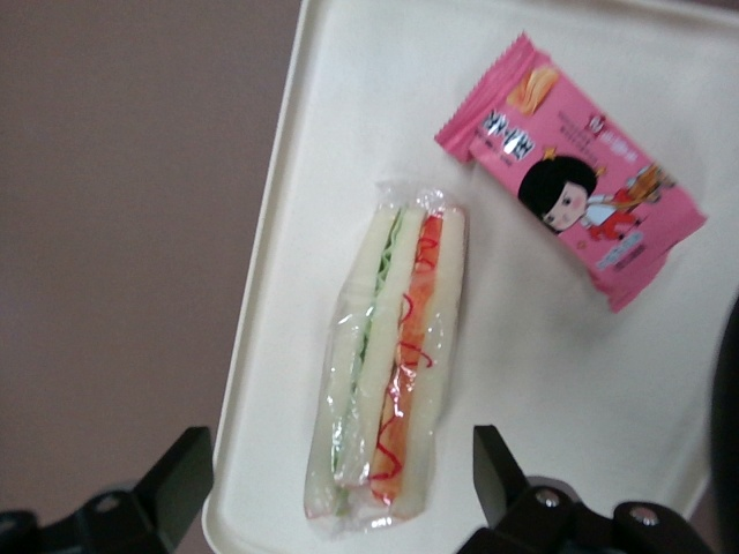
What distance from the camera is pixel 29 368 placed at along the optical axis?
1.037 feet

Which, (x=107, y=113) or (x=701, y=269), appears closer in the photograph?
(x=701, y=269)

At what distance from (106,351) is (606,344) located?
0.311 metres

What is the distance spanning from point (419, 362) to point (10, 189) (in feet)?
0.941

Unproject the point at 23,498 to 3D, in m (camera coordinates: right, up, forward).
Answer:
(-0.273, -0.172, 0.344)

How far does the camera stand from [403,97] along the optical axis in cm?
22.7

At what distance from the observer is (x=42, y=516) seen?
1.130 feet

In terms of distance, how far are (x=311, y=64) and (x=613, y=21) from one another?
147 mm

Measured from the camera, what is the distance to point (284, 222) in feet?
0.832

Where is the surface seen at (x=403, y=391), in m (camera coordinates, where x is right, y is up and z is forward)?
(0.014, -0.056, 0.216)

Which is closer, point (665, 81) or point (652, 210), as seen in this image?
point (652, 210)

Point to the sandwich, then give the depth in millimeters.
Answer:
(389, 359), 215 millimeters

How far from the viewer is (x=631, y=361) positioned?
232mm

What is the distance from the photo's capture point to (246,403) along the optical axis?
0.284 metres

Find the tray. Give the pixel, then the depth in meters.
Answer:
(542, 381), 0.243 meters

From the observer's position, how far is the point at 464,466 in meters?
0.263

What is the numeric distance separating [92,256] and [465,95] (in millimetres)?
249

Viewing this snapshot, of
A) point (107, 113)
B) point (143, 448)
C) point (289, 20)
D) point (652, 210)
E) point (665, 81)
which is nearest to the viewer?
point (652, 210)

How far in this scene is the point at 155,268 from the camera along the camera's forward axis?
278 millimetres
